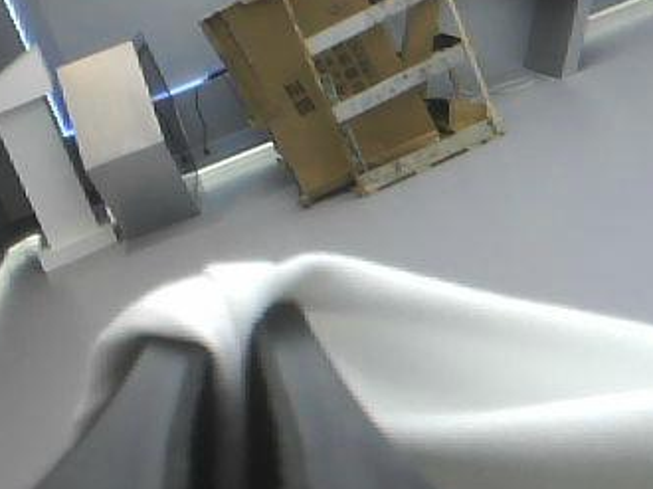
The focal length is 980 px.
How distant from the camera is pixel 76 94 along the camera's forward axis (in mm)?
5471

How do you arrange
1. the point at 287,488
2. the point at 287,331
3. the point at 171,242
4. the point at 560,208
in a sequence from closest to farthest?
the point at 287,488 < the point at 287,331 < the point at 560,208 < the point at 171,242

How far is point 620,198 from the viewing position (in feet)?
12.183

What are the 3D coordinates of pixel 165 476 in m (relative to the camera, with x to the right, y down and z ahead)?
(-0.013, 0.018, 0.081)

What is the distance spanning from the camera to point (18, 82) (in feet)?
18.547

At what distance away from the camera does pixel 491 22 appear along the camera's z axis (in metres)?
5.904

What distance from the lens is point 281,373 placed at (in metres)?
0.099

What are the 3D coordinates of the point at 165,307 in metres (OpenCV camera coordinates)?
(-0.018, 0.007, 0.110)

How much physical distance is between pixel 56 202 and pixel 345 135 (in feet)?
6.652

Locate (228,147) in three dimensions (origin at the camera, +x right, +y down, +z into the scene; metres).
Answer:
(-0.650, -0.643, 6.488)

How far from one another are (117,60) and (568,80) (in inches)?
99.09

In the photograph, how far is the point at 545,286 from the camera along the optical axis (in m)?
3.263

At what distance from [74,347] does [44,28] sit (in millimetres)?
2551

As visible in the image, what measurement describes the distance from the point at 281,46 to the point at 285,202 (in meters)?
0.890

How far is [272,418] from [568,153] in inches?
173.90

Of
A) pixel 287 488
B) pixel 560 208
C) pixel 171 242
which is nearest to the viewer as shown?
pixel 287 488

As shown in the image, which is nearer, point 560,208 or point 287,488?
point 287,488

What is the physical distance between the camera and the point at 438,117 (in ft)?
16.835

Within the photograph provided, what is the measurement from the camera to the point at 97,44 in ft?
19.853

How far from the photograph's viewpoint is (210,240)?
5.175 meters

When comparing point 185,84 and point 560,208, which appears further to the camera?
point 185,84

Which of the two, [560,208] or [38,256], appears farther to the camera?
[38,256]

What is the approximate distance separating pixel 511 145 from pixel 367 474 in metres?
4.767
